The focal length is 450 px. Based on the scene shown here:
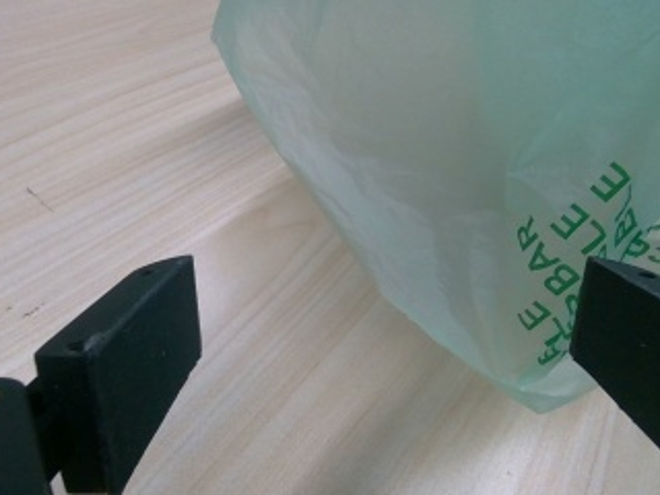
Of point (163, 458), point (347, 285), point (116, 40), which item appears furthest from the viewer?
point (116, 40)

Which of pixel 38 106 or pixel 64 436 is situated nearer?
pixel 64 436

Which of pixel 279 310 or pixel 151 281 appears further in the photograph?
pixel 279 310

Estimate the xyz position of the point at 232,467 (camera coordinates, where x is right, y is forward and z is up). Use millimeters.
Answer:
(-32, 147, -72)

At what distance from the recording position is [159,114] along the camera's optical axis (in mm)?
249

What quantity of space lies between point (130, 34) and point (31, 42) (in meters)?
0.056

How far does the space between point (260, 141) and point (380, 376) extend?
14.4 cm

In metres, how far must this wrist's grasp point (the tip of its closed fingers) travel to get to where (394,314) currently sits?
0.084

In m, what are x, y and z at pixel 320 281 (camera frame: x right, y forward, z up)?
(-0.004, 0.197, -0.015)

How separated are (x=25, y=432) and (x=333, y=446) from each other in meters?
0.118

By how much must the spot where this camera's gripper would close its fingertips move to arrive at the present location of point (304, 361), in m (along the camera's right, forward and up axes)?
(-0.024, 0.060, -0.036)

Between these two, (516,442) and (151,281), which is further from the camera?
(516,442)

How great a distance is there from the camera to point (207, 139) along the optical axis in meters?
0.242

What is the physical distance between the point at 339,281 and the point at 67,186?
0.430ft

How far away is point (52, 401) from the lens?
0.210 ft

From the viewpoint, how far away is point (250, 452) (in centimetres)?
15.0

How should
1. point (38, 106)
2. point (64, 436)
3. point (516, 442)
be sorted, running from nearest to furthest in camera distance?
point (64, 436) → point (516, 442) → point (38, 106)

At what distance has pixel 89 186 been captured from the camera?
0.209 metres

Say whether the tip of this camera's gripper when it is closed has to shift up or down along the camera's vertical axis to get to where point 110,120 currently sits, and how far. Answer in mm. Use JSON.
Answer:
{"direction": "up", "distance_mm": 74}

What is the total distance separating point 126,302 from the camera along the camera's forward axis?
0.076 m

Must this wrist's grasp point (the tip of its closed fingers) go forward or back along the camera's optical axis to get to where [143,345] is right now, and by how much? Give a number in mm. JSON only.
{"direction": "back", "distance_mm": 38}

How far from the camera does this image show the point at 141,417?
0.245 feet

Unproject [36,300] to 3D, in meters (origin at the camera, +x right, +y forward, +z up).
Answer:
(-0.110, 0.171, -0.020)

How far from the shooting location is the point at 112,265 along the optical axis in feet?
0.611

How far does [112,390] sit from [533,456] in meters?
0.155

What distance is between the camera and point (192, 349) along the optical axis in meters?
0.094

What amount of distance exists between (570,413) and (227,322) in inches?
5.60
